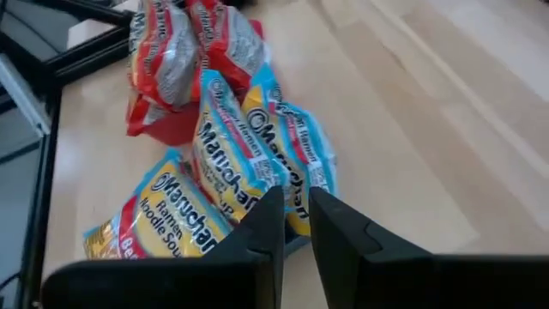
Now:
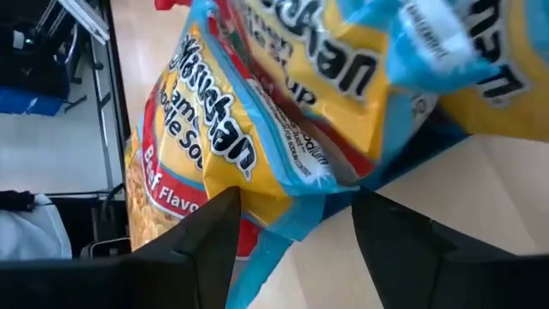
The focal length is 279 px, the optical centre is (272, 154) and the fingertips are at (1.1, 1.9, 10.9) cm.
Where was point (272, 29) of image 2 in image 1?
[218, 179]
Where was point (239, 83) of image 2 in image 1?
[208, 208]
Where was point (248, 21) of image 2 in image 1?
[205, 170]
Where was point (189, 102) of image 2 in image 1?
[172, 216]
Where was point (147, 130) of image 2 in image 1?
[126, 227]
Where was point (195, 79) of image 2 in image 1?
[179, 203]
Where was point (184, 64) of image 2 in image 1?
[171, 193]
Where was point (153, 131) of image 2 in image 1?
[133, 229]
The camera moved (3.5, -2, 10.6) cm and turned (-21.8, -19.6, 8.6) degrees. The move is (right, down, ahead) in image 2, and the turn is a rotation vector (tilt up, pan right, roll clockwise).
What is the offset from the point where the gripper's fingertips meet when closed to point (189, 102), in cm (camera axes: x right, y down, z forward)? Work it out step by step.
Same point in image 1: (172, 216)
Lens distortion: small
With the camera's turn undone = (172, 216) rotated by (21.8, 19.6, -8.6) degrees = (275, 114)
Parallax in x = 275 - 189 = 86 px
Pixels from centre = 275 - 272 = 3 px
Depth = (focal length × move right - pixels from centre × move ahead) / parallax = (279 × 3.5 - 3 × 10.6) / 86 = (976.5 - 31.8) / 86 = 944.7 / 86 = 11.0 cm
Right of the camera = (x - centre x) × depth / focal length = (189 - 272) × 11.0 / 279 = -3.3 cm
Down from the camera = (y - centre y) × depth / focal length = (102 - 154) × 11.0 / 279 = -2.1 cm
Offset = (right, down, depth) - fingertips = (-3.3, -2.1, 11.0) - (1.1, 1.9, 10.9) = (-4.4, -4.0, 0.1) cm
Is that point where the fingertips would close? no
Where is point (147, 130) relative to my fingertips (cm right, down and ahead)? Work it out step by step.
Same point in image 1: (126, 227)
Lens distortion: small
With the camera's turn undone = (126, 227) rotated by (21.8, 19.6, -8.6) degrees = (239, 128)
Parallax in x = 239 - 147 = 92 px
Pixels from centre = 239 - 272 = -33 px
Depth = (focal length × move right - pixels from centre × move ahead) / parallax = (279 × 3.5 - (-33) × 10.6) / 92 = (976.5 - (-349.8)) / 92 = 1326.3 / 92 = 14.4 cm
Right of the camera = (x - centre x) × depth / focal length = (147 - 272) × 14.4 / 279 = -6.5 cm
Down from the camera = (y - centre y) × depth / focal length = (130 - 154) × 14.4 / 279 = -1.2 cm
Offset = (right, down, depth) - fingertips = (-6.5, -1.2, 14.4) - (1.1, 1.9, 10.9) = (-7.6, -3.1, 3.5) cm
Is that point where the fingertips would close? no
